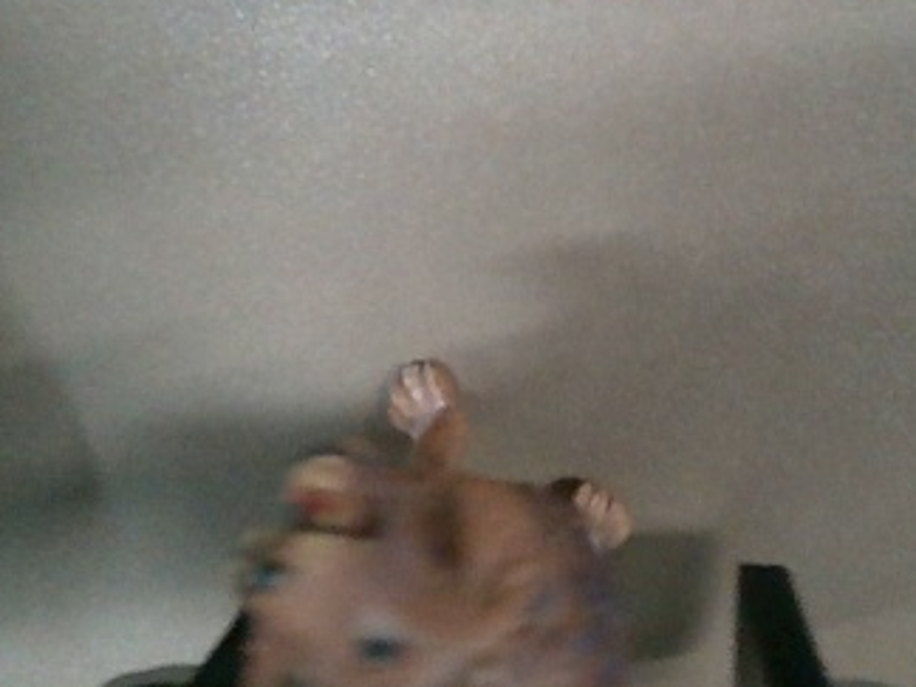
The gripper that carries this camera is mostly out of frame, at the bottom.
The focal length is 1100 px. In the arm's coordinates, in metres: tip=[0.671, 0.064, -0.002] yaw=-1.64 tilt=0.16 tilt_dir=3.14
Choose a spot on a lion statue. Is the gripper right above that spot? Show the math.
Lion statue: at (436, 671)
Where the gripper would land: (531, 652)
Error right in the picture ~ -0.002 m
Error up in the picture ~ 0.048 m
Picture right, in the arm's axes = (cos(yaw), sin(yaw)) = (cos(-1.64), sin(-1.64)) = (-0.069, -0.998)
Picture up, in the arm's axes = (-sin(yaw), cos(yaw)) = (0.998, -0.069)
Move = error right * picture right + error up * picture up = -0.002 * (-0.069, -0.998) + 0.048 * (0.998, -0.069) = (0.048, -0.001) m
Target = tip + move = (0.671, 0.064) + (0.048, -0.001) = (0.719, 0.063) m
Distance to move = sqrt(0.048**2 + (-0.001)**2) = 0.048 m
Lined up (within 0.02 m)? 0.048 >= 0.02, so no
